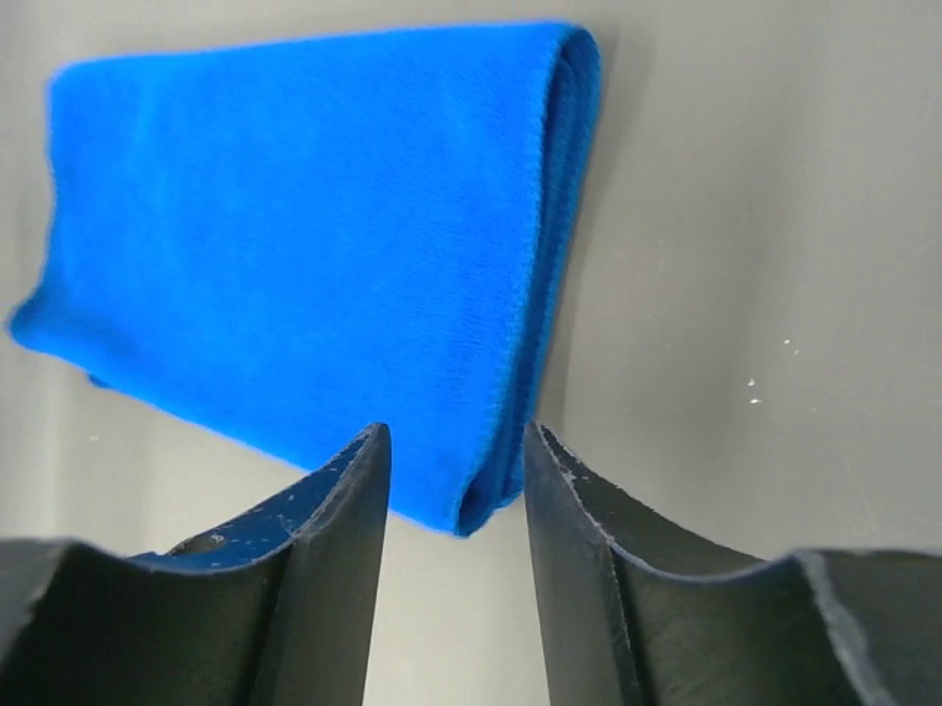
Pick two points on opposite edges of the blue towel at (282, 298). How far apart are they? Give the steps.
Physical size ≈ 16.9 cm
Edges: (253, 446), (335, 37)
Size in pixels = √((335 − 253)² + (446 − 37)²) = 417 px
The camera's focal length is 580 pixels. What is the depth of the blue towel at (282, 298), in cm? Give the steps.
Depth = focal length × physical size ÷ size in pixels = 580 × 16.9 ÷ 417 = 23.5 cm
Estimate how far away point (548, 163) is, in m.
0.178
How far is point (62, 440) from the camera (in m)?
0.369
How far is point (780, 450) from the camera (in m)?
0.163
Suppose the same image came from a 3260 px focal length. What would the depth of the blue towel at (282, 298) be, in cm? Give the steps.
Depth = focal length × physical size ÷ size in pixels = 3260 × 16.9 ÷ 417 = 132.1 cm
